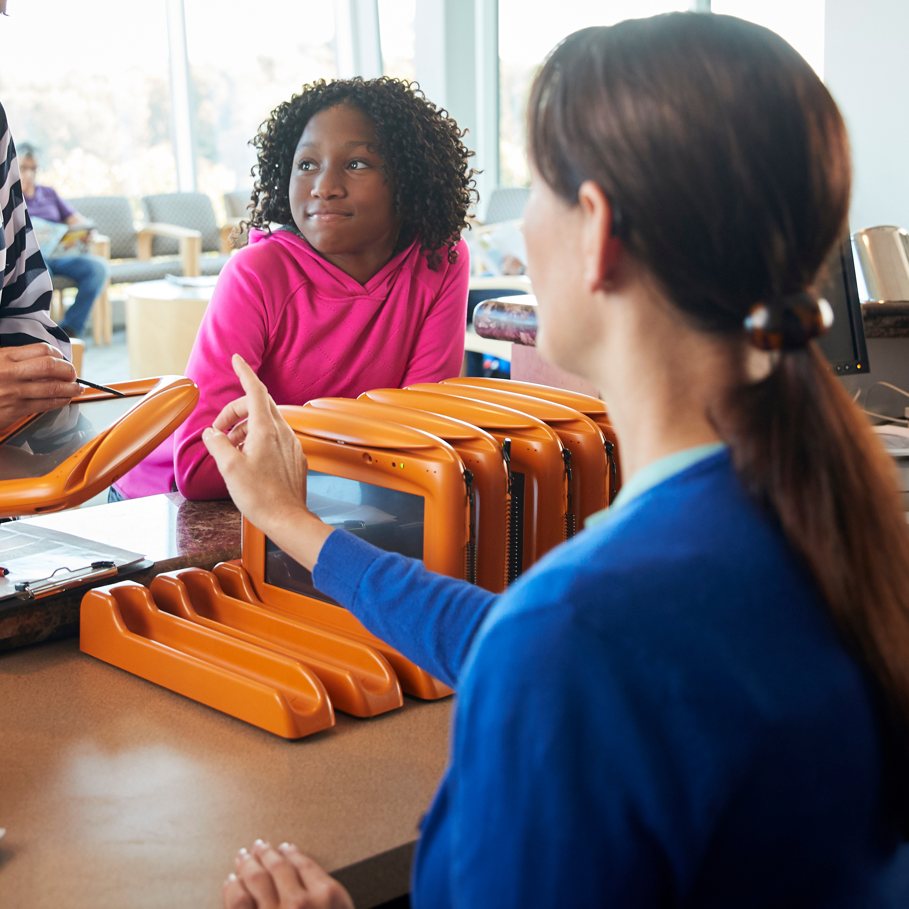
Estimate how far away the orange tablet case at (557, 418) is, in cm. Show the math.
Opposite edges: (427, 384), (581, 530)
Physical span ≈ 24.2 cm
Apparent span = √((581 - 427)² + (530 - 384)²) = 212 px
Focal length ≈ 1280 px
Distance = focal length · physical span / apparent span = 1280 · 24.2 / 212 = 146.1 cm
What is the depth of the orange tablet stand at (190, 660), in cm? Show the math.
Opposite edges: (80, 607), (334, 718)
Physical span ≈ 27.5 cm
Apparent span = √((334 - 80)² + (718 - 607)²) = 277 px
Distance = focal length · physical span / apparent span = 1280 · 27.5 / 277 = 127.1 cm
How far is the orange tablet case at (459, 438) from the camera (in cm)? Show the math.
Opposite edges: (324, 397), (500, 592)
Physical span ≈ 27.6 cm
Apparent span = √((500 - 324)² + (592 - 397)²) = 263 px
Distance = focal length · physical span / apparent span = 1280 · 27.6 / 263 = 134.3 cm
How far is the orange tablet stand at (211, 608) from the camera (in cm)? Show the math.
Opposite edges: (162, 574), (399, 707)
Physical span ≈ 28.1 cm
Apparent span = √((399 - 162)² + (707 - 574)²) = 272 px
Distance = focal length · physical span / apparent span = 1280 · 28.1 / 272 = 132.2 cm
